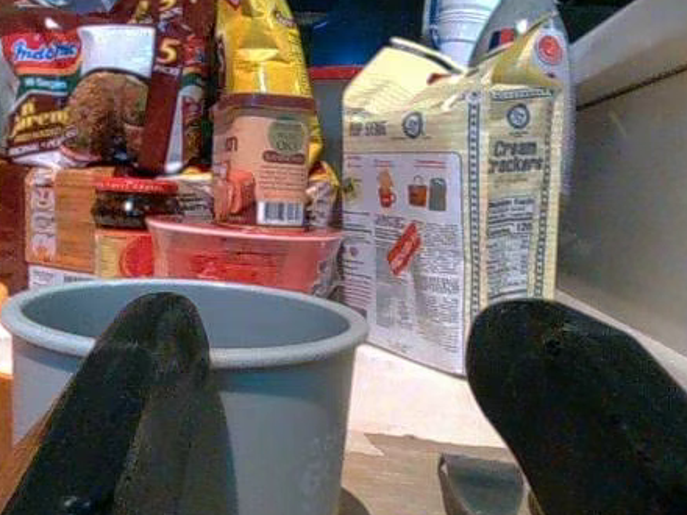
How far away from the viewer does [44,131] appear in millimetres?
491

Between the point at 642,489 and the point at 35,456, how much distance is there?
0.200 ft

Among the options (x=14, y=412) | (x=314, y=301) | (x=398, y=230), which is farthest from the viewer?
(x=398, y=230)

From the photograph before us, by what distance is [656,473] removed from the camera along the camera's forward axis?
0.206ft

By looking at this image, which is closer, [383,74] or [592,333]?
[592,333]

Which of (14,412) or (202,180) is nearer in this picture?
(14,412)

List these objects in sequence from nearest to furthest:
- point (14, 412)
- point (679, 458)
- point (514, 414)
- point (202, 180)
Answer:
point (679, 458), point (514, 414), point (14, 412), point (202, 180)

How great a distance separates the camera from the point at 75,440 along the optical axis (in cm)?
6.1

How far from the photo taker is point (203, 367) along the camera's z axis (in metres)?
0.103

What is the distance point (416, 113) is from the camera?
0.387 meters

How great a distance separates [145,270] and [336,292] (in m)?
0.140

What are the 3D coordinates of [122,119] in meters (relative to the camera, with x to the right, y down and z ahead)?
(-0.174, -0.109, 0.489)

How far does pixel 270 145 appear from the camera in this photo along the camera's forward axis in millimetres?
366

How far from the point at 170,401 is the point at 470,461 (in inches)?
6.74

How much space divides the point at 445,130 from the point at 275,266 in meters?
0.125

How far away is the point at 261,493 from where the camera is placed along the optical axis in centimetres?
11.8

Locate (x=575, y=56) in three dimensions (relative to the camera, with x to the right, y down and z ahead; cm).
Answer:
(16.8, -14.6, 47.3)

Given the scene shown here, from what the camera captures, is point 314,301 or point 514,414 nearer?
point 514,414

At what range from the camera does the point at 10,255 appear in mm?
500

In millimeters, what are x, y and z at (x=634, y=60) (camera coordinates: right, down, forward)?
(174, -118, 392)

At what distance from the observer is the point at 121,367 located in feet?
0.237

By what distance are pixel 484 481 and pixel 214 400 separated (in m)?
0.134

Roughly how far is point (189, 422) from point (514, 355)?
4.9 cm
